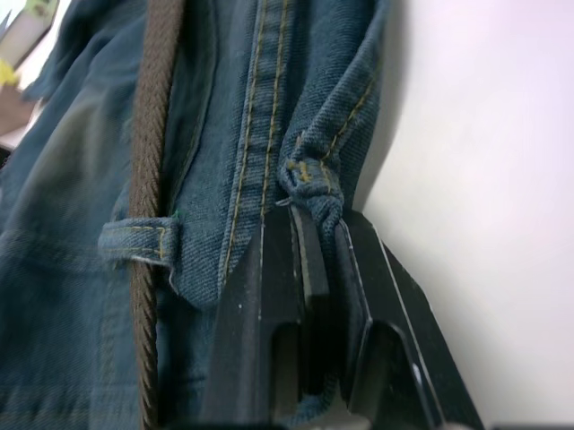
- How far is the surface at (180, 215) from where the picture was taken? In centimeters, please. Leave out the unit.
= 11.0
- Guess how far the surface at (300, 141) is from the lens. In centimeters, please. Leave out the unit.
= 9.5
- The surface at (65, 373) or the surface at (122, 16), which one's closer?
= surface at (65, 373)
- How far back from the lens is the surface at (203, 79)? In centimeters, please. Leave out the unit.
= 14.0
